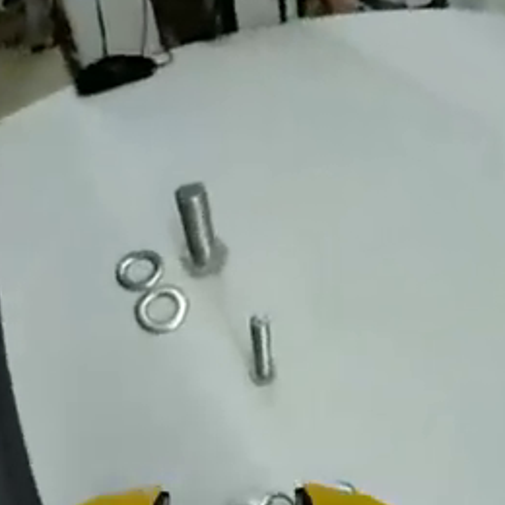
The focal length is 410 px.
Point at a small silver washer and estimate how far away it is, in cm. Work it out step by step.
Position in the image: (173, 294)
Edges: (137, 316), (186, 304)
Apparent size = √((186 - 137)² + (316 - 304)²) = 50 px
True size ≈ 3.4 cm
Depth = focal length · true size / apparent size = 410 · 3.4 / 50 = 27.9 cm
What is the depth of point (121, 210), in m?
0.34
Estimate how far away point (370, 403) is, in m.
0.22
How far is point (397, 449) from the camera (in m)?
0.21
